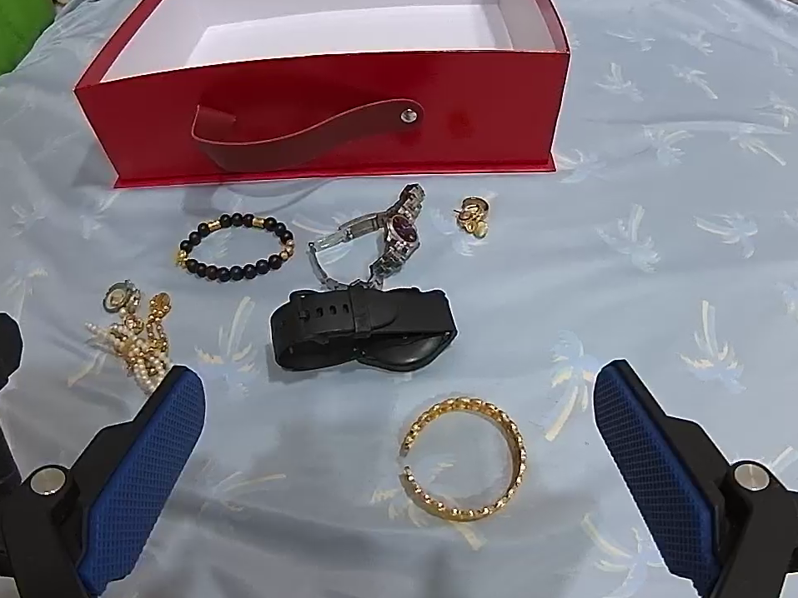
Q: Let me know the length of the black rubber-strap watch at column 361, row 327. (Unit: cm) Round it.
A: 9 centimetres
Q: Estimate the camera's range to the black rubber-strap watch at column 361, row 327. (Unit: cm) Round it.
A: 23 centimetres
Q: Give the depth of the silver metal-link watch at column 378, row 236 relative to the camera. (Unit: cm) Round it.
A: 31 centimetres
